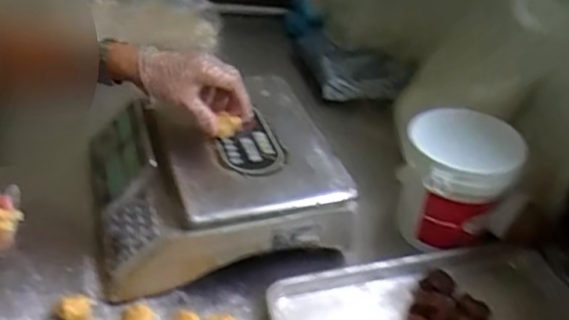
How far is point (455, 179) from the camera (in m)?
0.773
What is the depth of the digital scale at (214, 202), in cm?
85.6
